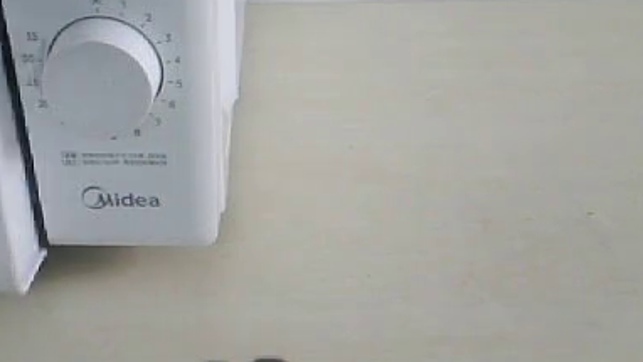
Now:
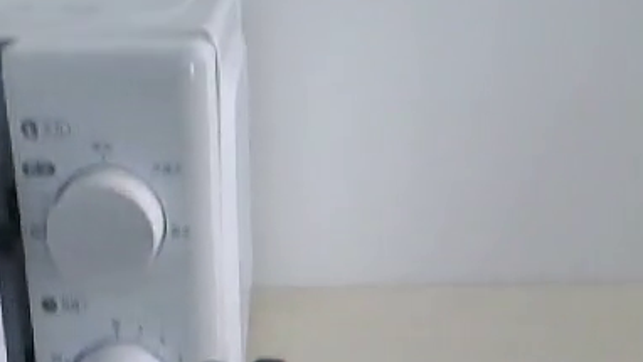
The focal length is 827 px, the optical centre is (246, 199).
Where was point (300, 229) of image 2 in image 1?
out of view
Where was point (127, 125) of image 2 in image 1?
out of view
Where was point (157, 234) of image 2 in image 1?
out of view
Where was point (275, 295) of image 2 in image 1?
[272, 6]
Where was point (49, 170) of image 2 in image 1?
out of view
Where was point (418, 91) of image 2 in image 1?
out of view
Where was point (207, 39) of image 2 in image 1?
out of view
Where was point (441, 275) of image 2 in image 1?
out of view
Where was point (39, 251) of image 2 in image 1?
out of view
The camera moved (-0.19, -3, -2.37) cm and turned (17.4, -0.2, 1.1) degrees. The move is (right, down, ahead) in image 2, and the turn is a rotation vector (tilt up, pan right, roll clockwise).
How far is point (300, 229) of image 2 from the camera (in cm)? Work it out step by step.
Same point in image 1: out of view, so can't triangulate
Depth ~ 68.5 cm
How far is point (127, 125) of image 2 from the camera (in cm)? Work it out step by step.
Same point in image 1: out of view, so can't triangulate
Depth ~ 32.4 cm
